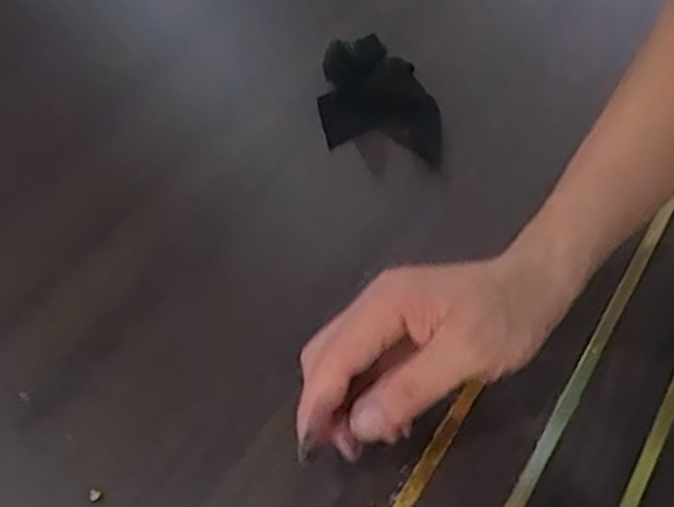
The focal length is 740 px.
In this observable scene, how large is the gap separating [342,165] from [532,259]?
20.1cm

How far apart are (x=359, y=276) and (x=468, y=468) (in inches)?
5.47

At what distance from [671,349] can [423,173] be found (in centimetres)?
20.0

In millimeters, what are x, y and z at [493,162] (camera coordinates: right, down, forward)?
(112, -66, 531)

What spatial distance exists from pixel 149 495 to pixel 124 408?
57 millimetres

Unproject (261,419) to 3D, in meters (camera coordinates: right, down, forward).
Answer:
(-0.043, 0.095, 0.422)

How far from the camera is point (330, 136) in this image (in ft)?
1.810

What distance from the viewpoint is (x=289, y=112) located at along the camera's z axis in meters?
0.569

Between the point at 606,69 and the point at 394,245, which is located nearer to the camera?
the point at 394,245

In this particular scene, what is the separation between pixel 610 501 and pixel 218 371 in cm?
23.1

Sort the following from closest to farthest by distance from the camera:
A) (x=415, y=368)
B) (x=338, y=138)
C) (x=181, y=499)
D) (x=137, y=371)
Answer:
(x=415, y=368) → (x=181, y=499) → (x=137, y=371) → (x=338, y=138)

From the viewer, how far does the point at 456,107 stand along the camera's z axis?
57.5 cm

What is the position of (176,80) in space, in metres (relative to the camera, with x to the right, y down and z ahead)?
(-0.190, -0.205, 0.875)

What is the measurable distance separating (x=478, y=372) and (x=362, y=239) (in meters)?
0.174

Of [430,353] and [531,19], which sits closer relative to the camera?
[430,353]

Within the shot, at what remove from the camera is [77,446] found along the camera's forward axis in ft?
1.348

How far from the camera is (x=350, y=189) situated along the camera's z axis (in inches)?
20.50

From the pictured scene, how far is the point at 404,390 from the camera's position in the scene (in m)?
0.344

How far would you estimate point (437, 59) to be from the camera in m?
0.611

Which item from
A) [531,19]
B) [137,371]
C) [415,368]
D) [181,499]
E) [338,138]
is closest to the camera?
[415,368]

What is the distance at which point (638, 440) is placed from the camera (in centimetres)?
40.9

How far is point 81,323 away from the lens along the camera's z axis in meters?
0.461
